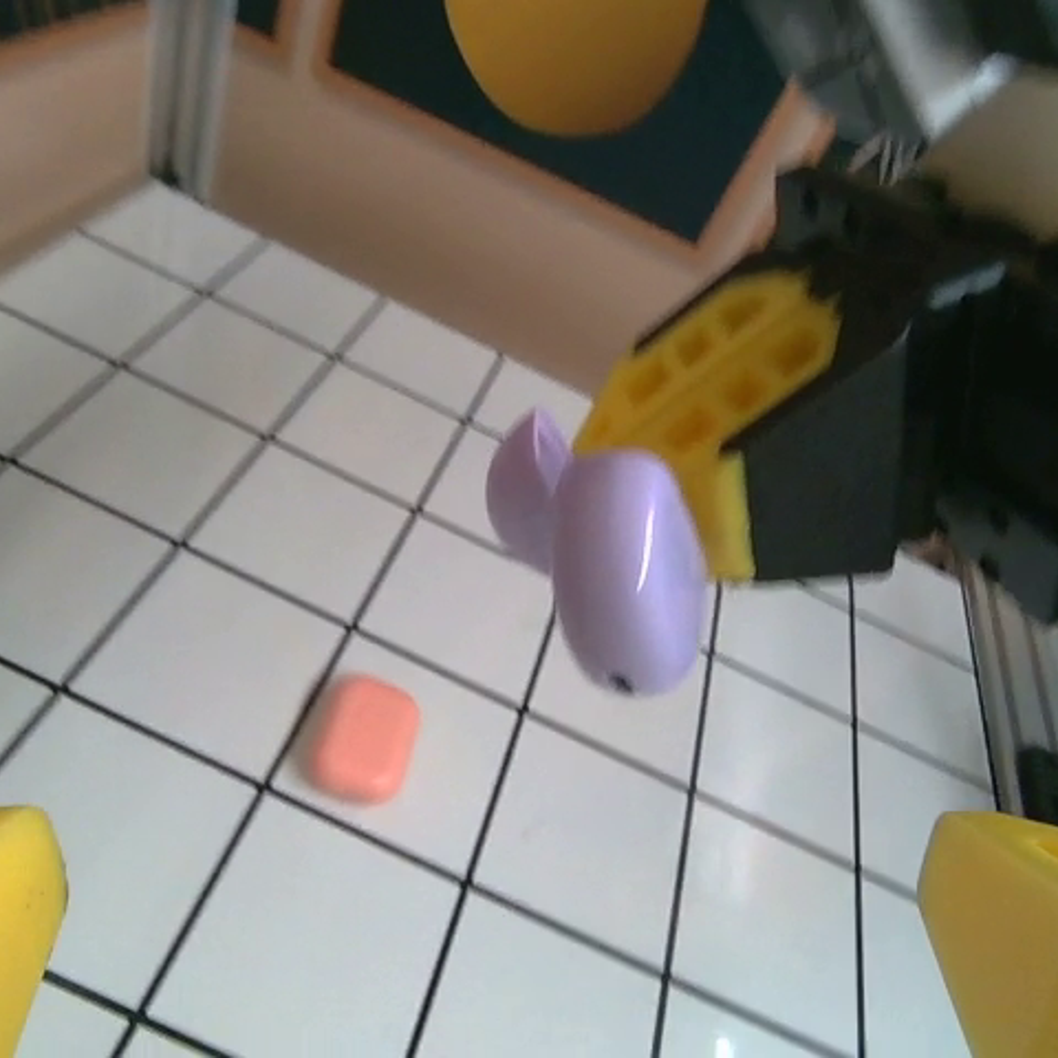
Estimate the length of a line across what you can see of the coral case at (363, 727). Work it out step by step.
Physical size: about 5.8 cm
Edges: (336, 796), (383, 680)
Apparent size = sqrt((383 - 336)^2 + (796 - 680)^2) = 125 px
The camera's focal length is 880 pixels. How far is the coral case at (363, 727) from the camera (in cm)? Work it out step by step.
Depth = focal length * physical size / apparent size = 880 * 5.8 / 125 = 40.8 cm
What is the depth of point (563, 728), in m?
0.462
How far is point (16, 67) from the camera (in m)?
0.518
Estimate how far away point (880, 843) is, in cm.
48.3
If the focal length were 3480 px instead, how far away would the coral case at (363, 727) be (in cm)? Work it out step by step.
Depth = focal length * physical size / apparent size = 3480 * 5.8 / 125 = 161.5 cm
